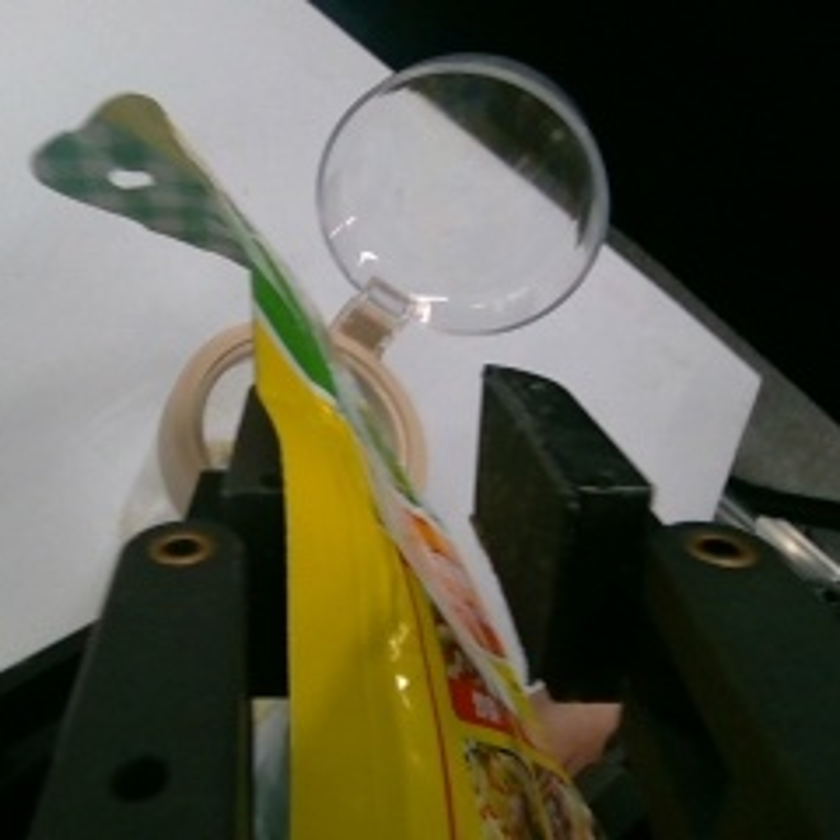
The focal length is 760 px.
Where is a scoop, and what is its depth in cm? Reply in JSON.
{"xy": [467, 190], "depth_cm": 20.7}
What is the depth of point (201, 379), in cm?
21.7
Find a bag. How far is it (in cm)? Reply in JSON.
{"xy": [337, 579], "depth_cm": 7.6}
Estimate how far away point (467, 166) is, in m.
0.202
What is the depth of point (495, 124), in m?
0.192
